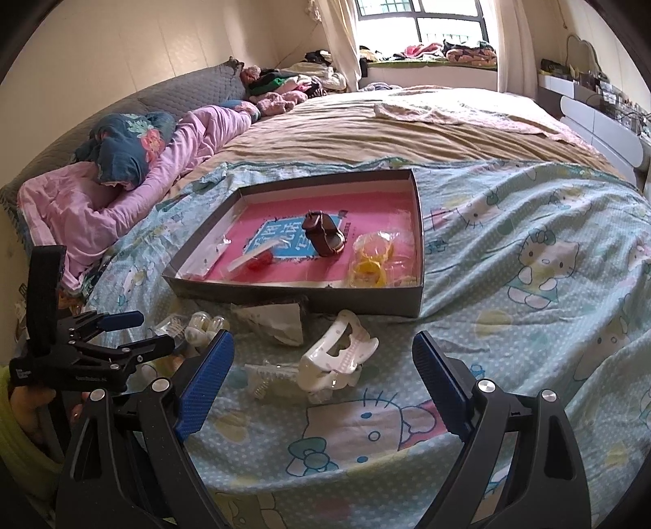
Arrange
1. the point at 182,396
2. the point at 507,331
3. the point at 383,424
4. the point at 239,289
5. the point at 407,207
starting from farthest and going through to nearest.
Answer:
the point at 407,207
the point at 239,289
the point at 507,331
the point at 383,424
the point at 182,396

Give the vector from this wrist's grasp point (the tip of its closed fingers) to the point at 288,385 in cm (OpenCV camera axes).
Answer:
(-2.7, 4.9, 3.8)

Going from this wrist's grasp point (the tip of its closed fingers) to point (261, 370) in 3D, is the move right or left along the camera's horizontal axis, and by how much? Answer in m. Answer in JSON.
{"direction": "left", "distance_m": 0.049}

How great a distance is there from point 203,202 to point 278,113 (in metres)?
1.114

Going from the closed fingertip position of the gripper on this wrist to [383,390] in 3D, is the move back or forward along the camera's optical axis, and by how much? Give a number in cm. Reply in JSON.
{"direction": "forward", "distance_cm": 3.1}

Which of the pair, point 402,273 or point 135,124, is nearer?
point 402,273

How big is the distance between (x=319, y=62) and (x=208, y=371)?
2.868m

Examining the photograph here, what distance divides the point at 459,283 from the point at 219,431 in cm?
25.0

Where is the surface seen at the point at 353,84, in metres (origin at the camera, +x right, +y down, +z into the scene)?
(0.293, -1.780, 1.933)

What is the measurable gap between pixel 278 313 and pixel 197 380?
0.424ft

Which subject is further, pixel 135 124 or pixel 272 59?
pixel 272 59

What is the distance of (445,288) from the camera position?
0.701ft

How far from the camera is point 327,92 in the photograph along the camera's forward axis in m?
1.890

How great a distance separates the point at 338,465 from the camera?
127 mm

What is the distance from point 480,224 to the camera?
25.4 cm

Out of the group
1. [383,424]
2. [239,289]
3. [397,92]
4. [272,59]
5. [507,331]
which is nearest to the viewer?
[383,424]

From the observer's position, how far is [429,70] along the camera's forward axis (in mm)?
1811

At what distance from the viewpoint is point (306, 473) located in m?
0.125

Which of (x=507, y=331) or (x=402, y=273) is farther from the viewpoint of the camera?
(x=402, y=273)

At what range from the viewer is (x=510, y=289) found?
0.612ft

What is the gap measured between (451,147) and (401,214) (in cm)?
28.8

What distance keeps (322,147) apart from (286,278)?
470 mm

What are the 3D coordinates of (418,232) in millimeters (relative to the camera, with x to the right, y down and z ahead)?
(98, -36, 244)

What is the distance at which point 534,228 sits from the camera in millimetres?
208

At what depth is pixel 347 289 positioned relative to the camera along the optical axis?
0.192 meters

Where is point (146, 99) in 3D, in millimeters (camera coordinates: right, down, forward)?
(-1167, -1111, 1043)

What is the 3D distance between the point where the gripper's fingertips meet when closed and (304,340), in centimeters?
8.4
